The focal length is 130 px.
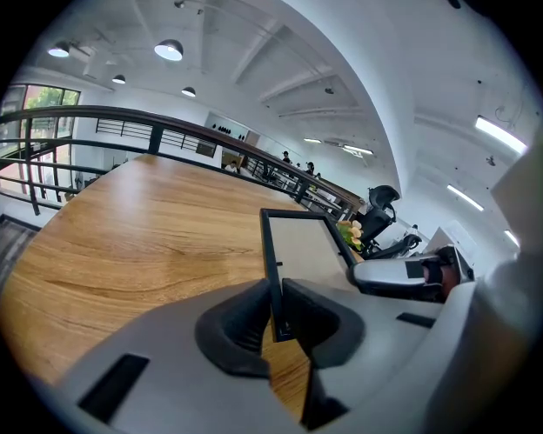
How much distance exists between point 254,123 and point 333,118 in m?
3.282

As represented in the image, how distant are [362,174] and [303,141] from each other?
3.130 metres

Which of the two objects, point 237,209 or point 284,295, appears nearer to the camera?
point 284,295

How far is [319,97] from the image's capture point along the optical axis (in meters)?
2.973

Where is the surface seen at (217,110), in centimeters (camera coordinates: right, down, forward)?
(-216.5, -427.0, 420.8)

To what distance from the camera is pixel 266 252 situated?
0.130 m

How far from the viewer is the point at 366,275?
10.3cm

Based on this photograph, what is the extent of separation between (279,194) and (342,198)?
3.858 feet

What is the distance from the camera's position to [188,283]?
15.6cm

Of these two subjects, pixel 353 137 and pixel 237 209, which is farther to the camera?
pixel 353 137

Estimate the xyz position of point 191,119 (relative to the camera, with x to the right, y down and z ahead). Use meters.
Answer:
(-3.126, -3.771, 3.916)

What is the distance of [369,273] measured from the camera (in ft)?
0.335

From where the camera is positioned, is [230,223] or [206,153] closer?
[230,223]

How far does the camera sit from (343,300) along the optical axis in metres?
0.063

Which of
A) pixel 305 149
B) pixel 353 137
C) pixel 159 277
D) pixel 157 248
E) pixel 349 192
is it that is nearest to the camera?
pixel 159 277

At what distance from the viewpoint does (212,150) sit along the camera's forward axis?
16.134 ft

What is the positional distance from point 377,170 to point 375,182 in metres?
0.521

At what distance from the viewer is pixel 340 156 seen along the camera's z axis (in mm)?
4969

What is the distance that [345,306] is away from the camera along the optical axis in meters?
0.057

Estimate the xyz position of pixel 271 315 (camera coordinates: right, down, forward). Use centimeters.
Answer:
(0.0, 8.6, 9.9)

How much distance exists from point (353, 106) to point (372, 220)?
4.064 m

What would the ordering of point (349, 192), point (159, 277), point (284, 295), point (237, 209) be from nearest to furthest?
point (284, 295)
point (159, 277)
point (237, 209)
point (349, 192)

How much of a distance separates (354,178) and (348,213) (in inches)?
133.81
